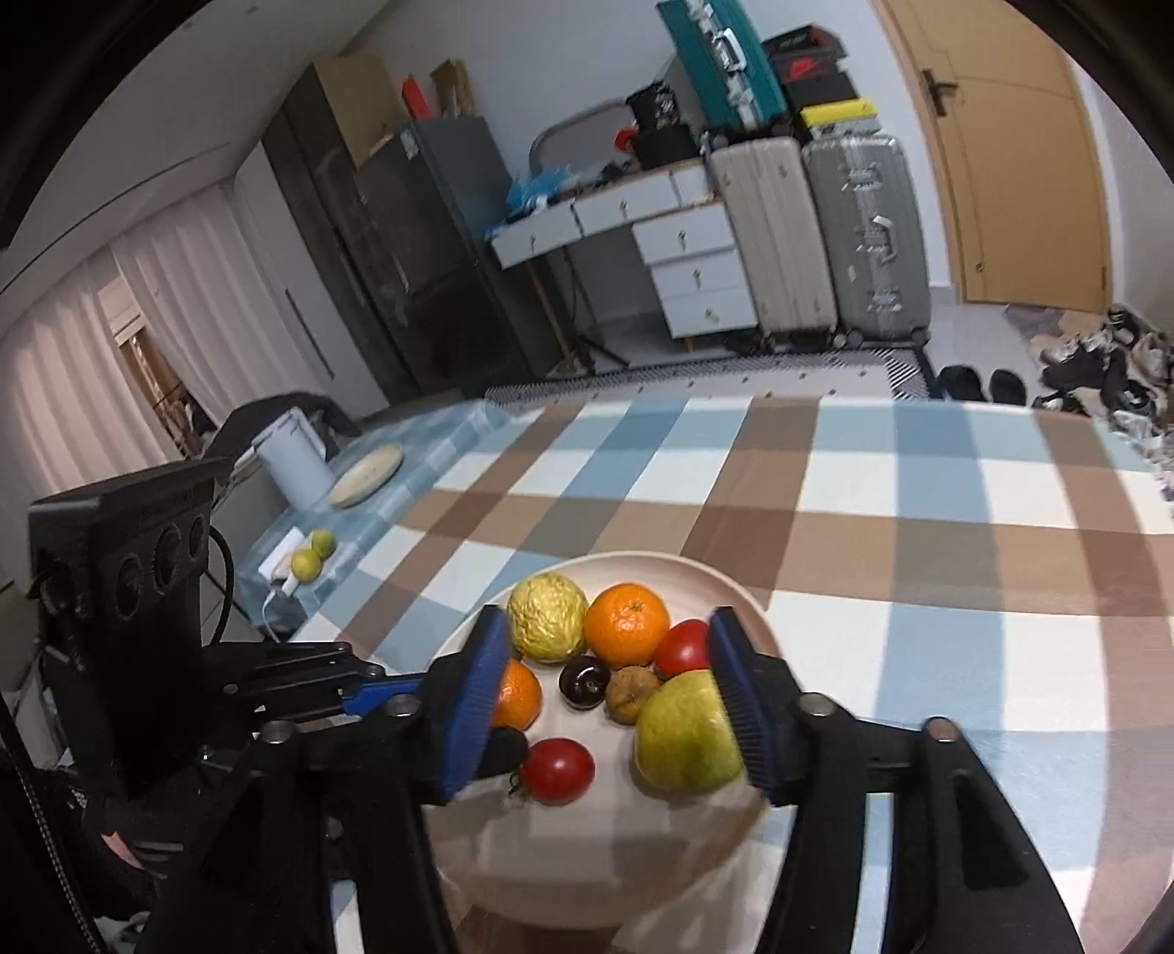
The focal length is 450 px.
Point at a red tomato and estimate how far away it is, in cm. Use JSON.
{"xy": [556, 773], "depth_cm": 16.2}
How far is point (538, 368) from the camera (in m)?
2.058
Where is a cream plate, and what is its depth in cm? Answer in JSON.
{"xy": [368, 475], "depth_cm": 85.8}
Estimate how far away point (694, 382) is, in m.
1.516
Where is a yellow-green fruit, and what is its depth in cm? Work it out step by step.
Location: (548, 607)
Edge pixels: (541, 661), (551, 572)
Span in the image = sqrt((551 - 541)^2 + (661 - 572)^2) = 90 px
Physical span ≈ 4.6 cm
Depth = focal length * physical span / span in the image = 450 * 4.6 / 90 = 23.0 cm
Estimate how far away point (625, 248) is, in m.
1.873
